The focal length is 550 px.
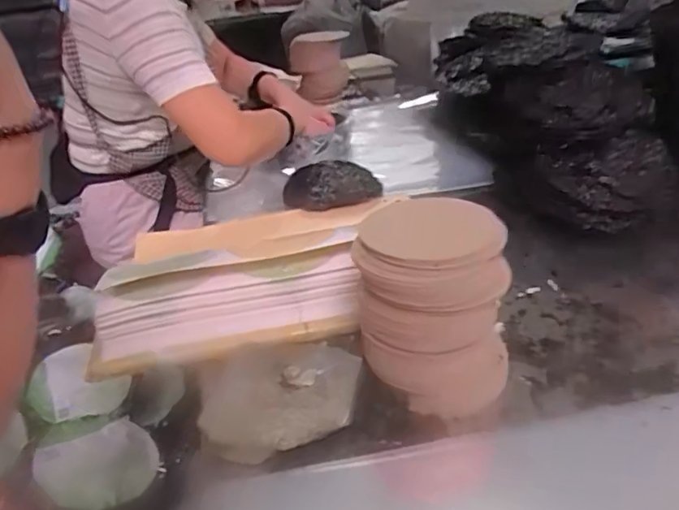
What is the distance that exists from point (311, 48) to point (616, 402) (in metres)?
1.234

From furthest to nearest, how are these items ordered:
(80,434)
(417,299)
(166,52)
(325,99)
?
(325,99)
(166,52)
(80,434)
(417,299)

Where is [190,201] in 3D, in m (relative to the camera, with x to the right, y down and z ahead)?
(-0.306, -0.109, 1.128)

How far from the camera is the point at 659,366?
0.594 metres

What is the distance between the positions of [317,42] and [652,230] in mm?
1002

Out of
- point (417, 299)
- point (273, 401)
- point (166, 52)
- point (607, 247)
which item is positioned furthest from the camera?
point (166, 52)

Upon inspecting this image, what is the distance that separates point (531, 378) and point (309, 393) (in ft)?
0.811

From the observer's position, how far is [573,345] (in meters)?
0.645

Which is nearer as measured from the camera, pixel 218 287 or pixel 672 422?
pixel 672 422

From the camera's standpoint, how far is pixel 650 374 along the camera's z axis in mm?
587

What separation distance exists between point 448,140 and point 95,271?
2.643 ft

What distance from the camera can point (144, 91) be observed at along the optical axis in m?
0.944

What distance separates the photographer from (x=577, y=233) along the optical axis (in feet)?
2.760

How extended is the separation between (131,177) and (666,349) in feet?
3.054

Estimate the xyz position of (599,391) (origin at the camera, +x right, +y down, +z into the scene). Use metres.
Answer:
(0.273, 0.144, 0.576)

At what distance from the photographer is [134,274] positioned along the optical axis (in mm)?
694

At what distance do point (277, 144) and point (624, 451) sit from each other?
69.3 cm

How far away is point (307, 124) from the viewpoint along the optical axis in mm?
1181

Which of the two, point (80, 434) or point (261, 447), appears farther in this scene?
point (80, 434)

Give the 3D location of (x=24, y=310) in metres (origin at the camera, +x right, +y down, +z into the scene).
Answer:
(-0.196, 0.035, 0.342)

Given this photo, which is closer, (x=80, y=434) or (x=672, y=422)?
(x=672, y=422)

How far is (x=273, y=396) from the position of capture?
57.1 cm

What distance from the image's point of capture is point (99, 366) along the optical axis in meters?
0.627
